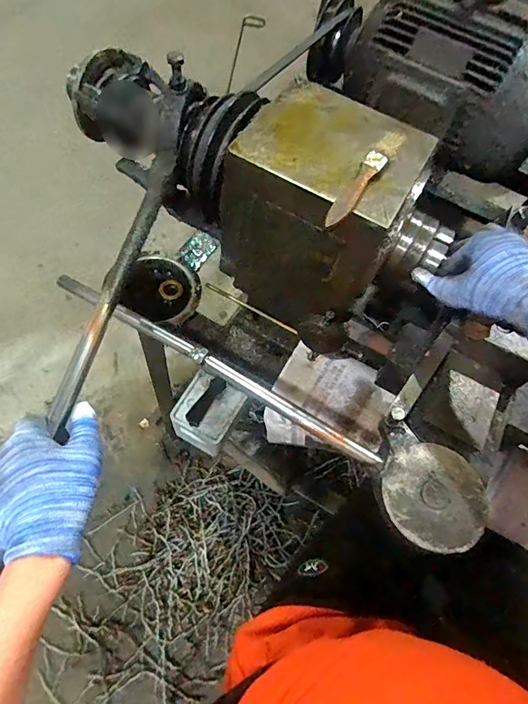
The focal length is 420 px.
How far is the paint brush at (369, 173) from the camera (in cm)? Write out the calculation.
Edges: (400, 132), (325, 229)
True span across the view ≈ 11.6 cm
Span in the image = √((400 − 325)² + (229 − 132)²) = 123 px
Distance = focal length × true span ÷ span in the image = 420 × 11.6 ÷ 123 = 39.6 cm
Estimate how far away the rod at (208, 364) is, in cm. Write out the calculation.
Edges: (62, 275), (380, 466)
True span across the view ≈ 40.8 cm
Span in the image = √((380 − 62)² + (466 − 275)²) = 371 px
Distance = focal length × true span ÷ span in the image = 420 × 40.8 ÷ 371 = 46.2 cm
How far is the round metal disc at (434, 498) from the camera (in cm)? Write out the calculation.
Edges: (433, 443), (433, 552)
True span across the view ≈ 10.4 cm
Span in the image = 552 − 443 = 109 px
Distance = focal length × true span ÷ span in the image = 420 × 10.4 ÷ 109 = 40.1 cm
